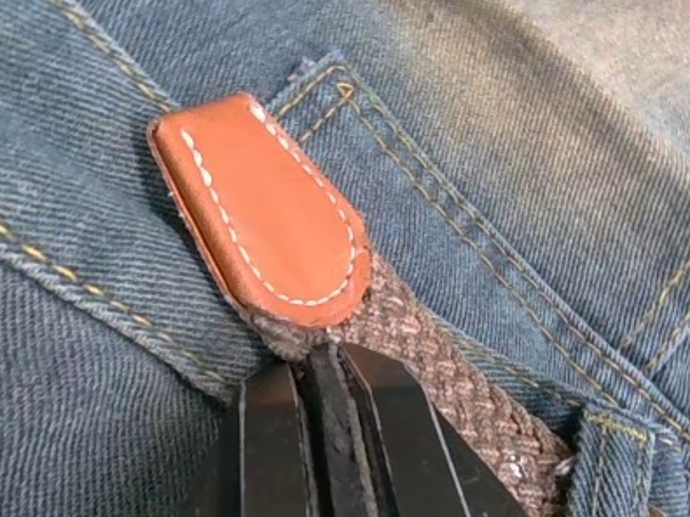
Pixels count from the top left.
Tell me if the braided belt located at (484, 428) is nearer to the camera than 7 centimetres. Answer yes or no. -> No
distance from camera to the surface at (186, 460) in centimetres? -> About 8.9 centimetres from the camera.
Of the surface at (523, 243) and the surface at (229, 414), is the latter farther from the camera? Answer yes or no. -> No
